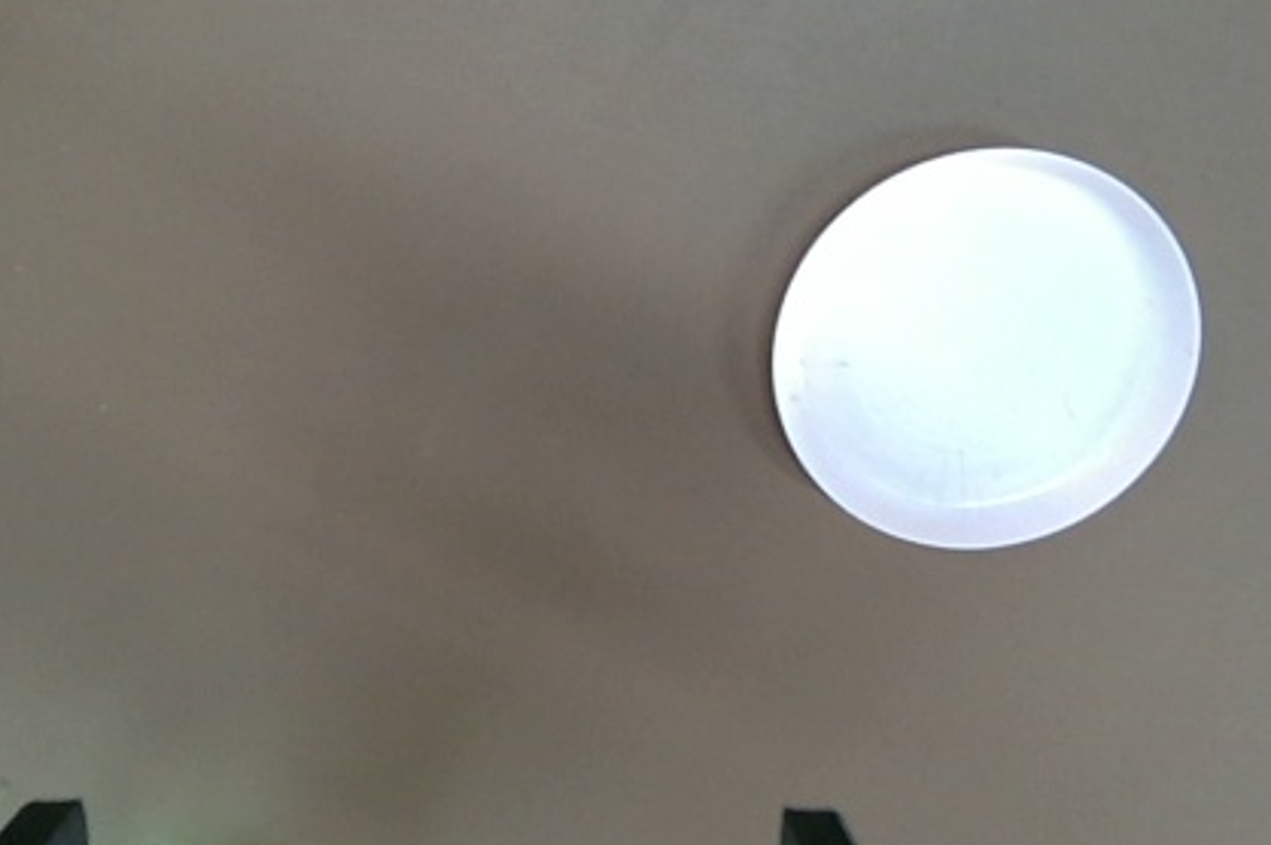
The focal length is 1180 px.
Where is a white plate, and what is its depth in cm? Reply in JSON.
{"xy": [986, 341], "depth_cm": 53.6}
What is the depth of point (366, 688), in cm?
63.0
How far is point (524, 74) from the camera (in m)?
0.526
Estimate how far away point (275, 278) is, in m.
0.565
